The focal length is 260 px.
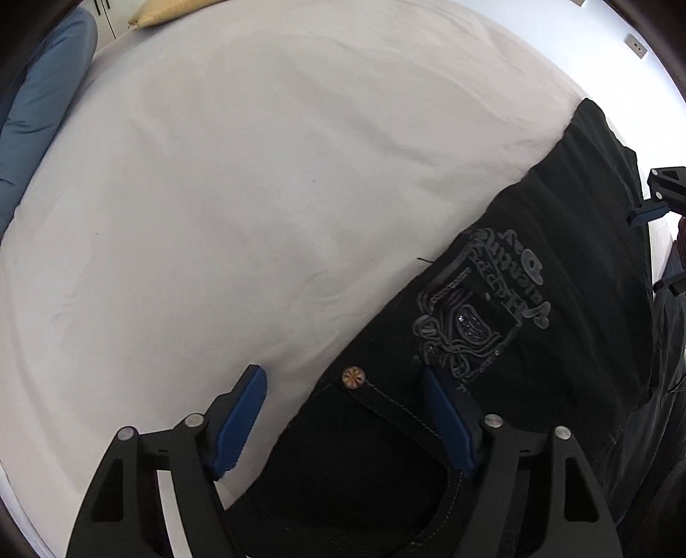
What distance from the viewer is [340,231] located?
5.46 inches

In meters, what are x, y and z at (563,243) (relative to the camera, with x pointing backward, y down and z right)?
(-0.128, -0.034, 0.148)

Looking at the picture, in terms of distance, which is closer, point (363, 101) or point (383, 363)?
point (383, 363)

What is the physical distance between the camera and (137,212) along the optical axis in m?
0.13

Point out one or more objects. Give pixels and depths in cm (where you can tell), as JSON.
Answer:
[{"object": "brass button", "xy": [353, 378], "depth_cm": 11.3}, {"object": "pants", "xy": [578, 257]}]

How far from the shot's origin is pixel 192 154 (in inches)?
5.69

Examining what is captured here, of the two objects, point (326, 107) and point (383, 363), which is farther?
point (326, 107)

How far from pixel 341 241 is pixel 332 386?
74mm

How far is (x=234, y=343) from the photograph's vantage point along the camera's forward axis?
12.3 centimetres

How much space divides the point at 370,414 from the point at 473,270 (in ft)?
0.28

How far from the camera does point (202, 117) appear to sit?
6.00 inches

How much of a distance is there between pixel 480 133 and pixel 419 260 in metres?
0.14

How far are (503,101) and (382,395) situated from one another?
295mm

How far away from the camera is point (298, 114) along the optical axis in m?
0.15

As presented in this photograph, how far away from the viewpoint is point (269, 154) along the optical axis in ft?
0.48

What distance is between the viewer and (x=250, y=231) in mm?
135

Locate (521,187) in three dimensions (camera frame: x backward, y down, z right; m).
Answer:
(-0.136, -0.071, 0.119)
